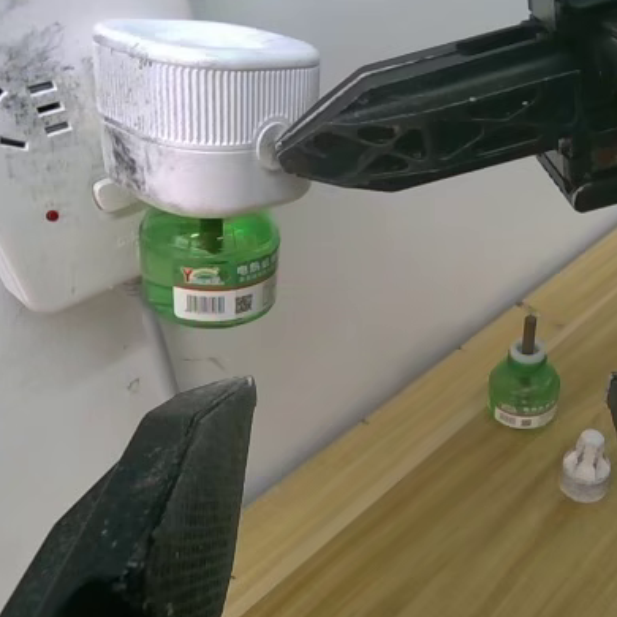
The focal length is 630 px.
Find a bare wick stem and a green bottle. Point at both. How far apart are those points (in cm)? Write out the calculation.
Bare wick stem: at (529, 334), depth ≈ 38.3 cm
Green bottle: at (206, 264), depth ≈ 18.4 cm
Difference across the image ≈ 14.4 cm
Depth difference = 38.3 - 18.4 = 19.9 cm
Straight-line distance = √(difference across the image² + depth difference²) = √(14.4² + 19.9²) = 24.6 cm
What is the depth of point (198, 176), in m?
0.160
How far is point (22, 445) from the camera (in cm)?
26.7
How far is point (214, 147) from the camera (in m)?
0.156
